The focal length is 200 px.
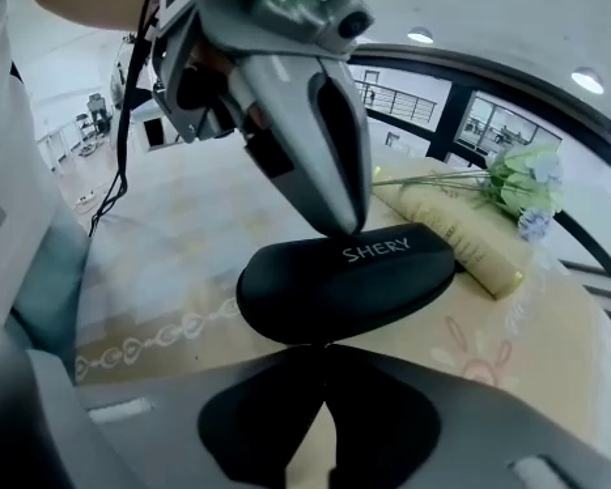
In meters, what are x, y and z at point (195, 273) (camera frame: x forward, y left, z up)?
(0.155, 0.091, -0.024)

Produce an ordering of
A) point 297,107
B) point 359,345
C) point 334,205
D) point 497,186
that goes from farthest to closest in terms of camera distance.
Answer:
point 497,186 > point 359,345 > point 334,205 > point 297,107

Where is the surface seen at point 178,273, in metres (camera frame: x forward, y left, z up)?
(0.154, 0.107, -0.024)

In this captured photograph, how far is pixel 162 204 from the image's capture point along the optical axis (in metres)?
0.222

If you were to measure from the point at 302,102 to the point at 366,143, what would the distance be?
0.184ft

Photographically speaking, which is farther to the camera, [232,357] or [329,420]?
[232,357]

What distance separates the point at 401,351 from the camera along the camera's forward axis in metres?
0.116

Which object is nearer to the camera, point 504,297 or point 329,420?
point 329,420

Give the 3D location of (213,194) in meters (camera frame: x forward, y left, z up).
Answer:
(0.241, 0.117, 0.064)

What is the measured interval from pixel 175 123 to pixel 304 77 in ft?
0.312

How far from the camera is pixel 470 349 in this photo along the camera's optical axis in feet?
0.363

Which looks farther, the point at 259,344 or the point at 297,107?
the point at 259,344

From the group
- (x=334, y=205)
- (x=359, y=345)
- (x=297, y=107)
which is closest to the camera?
(x=297, y=107)

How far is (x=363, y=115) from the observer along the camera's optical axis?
0.111 m

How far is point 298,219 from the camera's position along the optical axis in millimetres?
210

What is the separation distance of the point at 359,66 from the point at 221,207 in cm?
601.5

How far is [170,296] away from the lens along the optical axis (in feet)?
0.455

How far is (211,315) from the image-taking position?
13.1cm

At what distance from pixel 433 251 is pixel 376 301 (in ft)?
0.198

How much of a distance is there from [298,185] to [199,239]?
137mm

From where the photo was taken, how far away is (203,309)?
13.4 cm

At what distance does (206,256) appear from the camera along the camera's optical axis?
0.168 metres

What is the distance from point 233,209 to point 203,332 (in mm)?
138
